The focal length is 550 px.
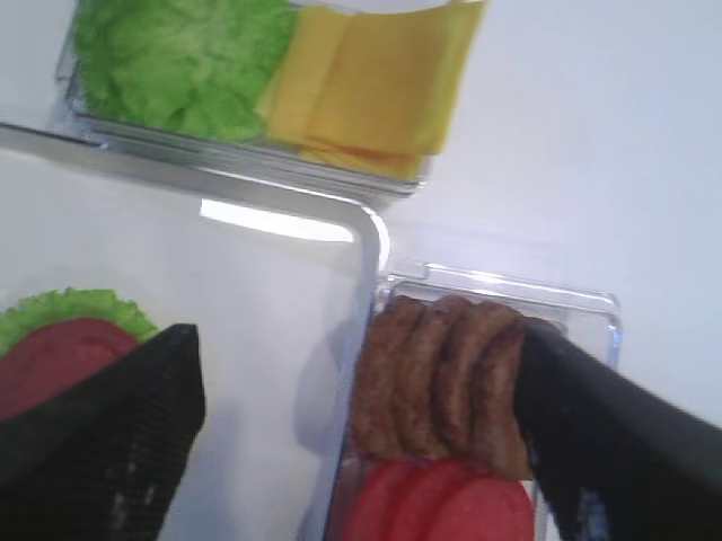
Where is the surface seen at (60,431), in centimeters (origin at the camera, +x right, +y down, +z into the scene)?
(-4.1, 2.4, 7.4)

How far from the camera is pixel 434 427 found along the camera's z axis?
289 mm

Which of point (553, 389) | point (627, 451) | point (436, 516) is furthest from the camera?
point (436, 516)

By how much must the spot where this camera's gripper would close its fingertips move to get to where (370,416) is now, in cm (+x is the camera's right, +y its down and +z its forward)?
(0.4, 5.3, 14.0)

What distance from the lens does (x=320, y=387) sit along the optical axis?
337 mm

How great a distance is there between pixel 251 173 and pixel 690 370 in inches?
12.06

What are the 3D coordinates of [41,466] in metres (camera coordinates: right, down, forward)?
(-0.037, 0.025, 0.064)

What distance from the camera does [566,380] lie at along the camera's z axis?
0.097 metres

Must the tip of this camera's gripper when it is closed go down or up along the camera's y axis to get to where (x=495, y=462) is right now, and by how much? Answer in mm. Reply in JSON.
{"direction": "down", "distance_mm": 84}

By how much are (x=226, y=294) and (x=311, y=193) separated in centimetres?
8.2

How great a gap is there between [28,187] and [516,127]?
0.309 meters

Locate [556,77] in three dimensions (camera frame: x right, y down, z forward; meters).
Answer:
(0.131, -0.120, 0.378)

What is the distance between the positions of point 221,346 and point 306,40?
0.627 ft

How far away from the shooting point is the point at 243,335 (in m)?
0.336

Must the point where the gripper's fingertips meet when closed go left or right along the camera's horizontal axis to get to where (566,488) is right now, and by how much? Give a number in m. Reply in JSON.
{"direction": "right", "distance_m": 0.036}

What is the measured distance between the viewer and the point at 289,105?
32.2cm

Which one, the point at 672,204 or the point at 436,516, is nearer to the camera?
the point at 436,516

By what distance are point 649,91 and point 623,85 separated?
0.019 meters

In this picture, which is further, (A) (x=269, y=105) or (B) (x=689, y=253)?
(B) (x=689, y=253)

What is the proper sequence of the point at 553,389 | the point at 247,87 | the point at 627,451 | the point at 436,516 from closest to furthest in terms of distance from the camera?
the point at 627,451, the point at 553,389, the point at 436,516, the point at 247,87

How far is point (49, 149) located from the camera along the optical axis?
332 millimetres

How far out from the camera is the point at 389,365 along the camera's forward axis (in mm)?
272

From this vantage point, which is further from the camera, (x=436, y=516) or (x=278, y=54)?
(x=278, y=54)

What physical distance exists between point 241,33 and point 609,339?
0.906 ft

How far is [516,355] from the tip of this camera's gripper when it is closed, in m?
0.189

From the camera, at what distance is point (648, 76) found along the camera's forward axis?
1.262 feet

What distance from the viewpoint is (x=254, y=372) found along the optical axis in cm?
33.4
